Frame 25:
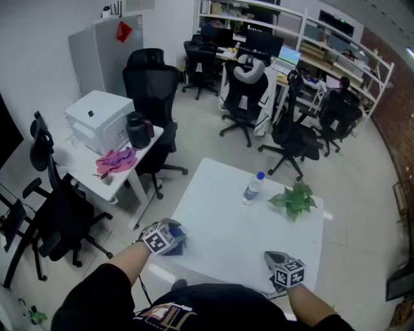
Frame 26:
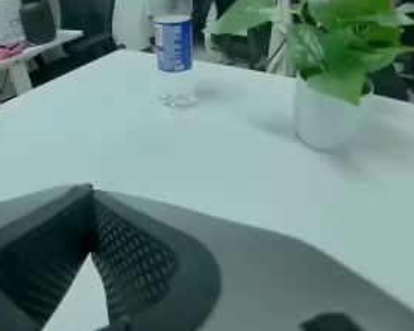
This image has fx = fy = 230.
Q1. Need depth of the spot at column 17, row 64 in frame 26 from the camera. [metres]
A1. 0.602

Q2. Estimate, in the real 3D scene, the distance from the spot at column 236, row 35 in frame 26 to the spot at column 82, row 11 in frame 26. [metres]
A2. 1.016

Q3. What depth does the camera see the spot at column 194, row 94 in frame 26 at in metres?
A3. 0.386

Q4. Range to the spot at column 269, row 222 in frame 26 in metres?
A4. 0.248

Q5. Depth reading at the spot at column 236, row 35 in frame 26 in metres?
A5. 1.419

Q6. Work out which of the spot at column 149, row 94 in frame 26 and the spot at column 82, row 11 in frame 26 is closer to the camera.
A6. spot at column 149, row 94 in frame 26

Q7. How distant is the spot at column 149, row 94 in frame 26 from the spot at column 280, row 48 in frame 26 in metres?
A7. 1.228

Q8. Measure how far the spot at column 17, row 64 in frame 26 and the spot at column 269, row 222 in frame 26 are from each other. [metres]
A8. 0.934

